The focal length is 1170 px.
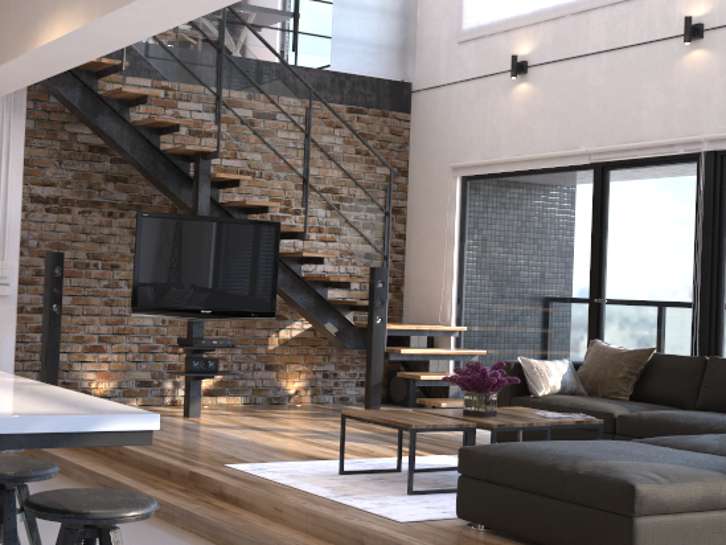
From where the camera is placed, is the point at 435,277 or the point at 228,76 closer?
the point at 228,76

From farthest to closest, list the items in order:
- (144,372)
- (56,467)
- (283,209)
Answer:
(283,209) → (144,372) → (56,467)

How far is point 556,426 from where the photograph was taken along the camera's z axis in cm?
638

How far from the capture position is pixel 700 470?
469 cm

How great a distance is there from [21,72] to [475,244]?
15.2 ft

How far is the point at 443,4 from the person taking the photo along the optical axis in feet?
34.7

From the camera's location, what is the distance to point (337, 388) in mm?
10470

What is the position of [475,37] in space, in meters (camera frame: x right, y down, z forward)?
(0.95, -2.01, 10.18)

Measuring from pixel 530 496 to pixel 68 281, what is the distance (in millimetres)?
5223

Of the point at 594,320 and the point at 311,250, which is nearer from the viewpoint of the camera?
the point at 594,320

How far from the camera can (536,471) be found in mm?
4773

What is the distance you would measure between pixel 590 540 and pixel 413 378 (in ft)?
17.6

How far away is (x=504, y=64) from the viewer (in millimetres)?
9885

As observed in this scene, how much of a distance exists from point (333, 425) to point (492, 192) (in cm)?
257

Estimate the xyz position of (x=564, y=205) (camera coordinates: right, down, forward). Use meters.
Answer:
(1.56, -0.52, 9.36)

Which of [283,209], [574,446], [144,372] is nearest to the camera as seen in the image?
[574,446]

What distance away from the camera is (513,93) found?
32.1 ft

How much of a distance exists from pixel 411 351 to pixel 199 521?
4129mm

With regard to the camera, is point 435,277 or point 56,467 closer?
point 56,467

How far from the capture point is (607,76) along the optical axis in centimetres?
895

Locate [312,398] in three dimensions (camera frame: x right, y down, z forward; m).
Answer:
(-0.44, 1.11, 10.32)

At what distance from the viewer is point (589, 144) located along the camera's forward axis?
907 centimetres

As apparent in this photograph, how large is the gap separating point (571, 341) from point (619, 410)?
2.03 m
